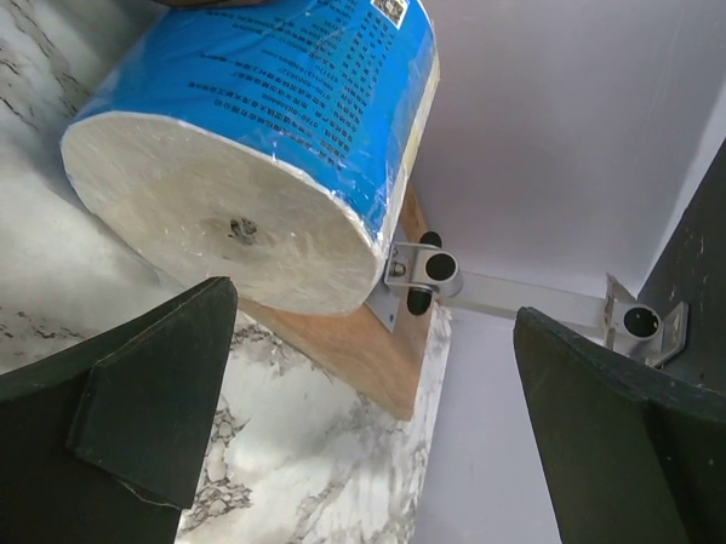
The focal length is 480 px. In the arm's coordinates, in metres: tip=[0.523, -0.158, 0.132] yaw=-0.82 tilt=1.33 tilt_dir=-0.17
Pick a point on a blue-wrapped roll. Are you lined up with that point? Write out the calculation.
Blue-wrapped roll: pixel (244, 121)
Going straight down, the gripper lands at: (101, 288)
Gap right in the picture ~ -0.024 m (as if seen from straight overhead; perspective puts the point's pixel right of the landing spot)
Gap up in the picture ~ 0.059 m
Picture right, in the arm's axes = (cos(yaw), sin(yaw)) = (cos(-0.82), sin(-0.82)) = (0.682, -0.731)
Picture up, in the arm's axes = (-sin(yaw), cos(yaw)) = (0.731, 0.682)
Move = gap right * picture right + gap up * picture up = -0.024 * (0.682, -0.731) + 0.059 * (0.731, 0.682) = (0.027, 0.058) m
Target = tip + move = (0.523, -0.158) + (0.027, 0.058) = (0.550, -0.100) m
Distance to move = sqrt(0.027**2 + 0.058**2) = 0.064 m
Lined up (within 0.02 m)? 0.064 >= 0.02, so no
